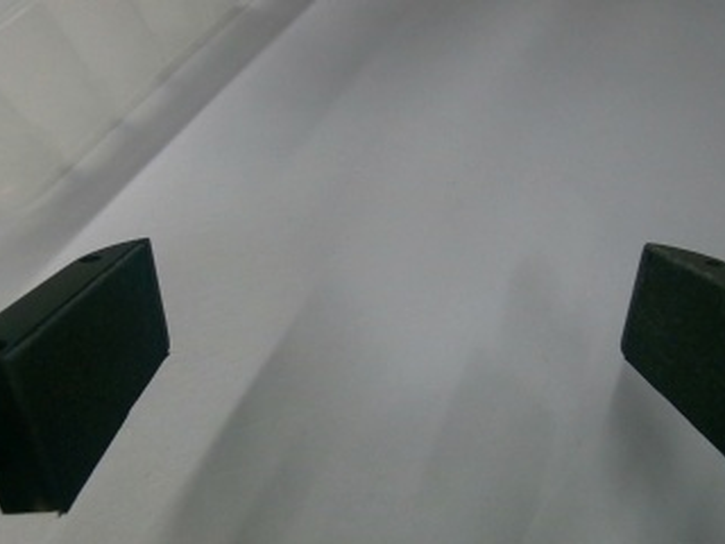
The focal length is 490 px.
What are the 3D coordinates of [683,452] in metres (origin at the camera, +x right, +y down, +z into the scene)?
(0.072, 0.040, 0.109)

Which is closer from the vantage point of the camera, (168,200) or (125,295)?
(125,295)

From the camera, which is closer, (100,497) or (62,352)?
(62,352)

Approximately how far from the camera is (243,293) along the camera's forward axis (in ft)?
0.457

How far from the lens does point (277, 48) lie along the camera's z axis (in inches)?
7.59

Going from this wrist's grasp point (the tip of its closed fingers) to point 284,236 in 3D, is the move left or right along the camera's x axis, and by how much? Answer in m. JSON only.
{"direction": "left", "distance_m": 0.033}

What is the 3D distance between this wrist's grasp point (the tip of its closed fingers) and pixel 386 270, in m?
0.028

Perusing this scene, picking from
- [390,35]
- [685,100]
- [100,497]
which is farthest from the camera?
[390,35]

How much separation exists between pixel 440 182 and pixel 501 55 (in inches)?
2.54

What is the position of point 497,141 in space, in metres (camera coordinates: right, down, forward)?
(0.044, -0.042, 0.160)

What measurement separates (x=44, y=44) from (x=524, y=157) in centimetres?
14.6

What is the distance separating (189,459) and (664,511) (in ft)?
0.352

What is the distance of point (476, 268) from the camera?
137 mm

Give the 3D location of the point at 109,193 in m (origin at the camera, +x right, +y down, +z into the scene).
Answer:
(-0.084, -0.026, 0.162)

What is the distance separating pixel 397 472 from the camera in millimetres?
112

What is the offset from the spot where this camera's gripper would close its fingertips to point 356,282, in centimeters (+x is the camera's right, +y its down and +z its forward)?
(-1.1, 0.1, 2.7)

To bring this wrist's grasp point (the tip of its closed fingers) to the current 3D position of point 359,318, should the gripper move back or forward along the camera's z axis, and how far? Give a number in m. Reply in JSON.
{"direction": "forward", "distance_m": 0.021}

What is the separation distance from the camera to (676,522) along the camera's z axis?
0.337 ft

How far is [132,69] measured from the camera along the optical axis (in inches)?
6.72

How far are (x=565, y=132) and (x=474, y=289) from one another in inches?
2.61

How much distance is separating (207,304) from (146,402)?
1.18 inches

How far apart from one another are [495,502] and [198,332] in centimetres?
8.6

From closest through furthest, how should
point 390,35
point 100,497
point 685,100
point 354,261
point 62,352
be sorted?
1. point 62,352
2. point 100,497
3. point 354,261
4. point 685,100
5. point 390,35

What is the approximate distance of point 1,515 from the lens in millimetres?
97

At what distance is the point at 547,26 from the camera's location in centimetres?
18.7

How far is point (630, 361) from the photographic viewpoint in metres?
0.095

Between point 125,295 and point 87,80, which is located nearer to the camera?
point 125,295
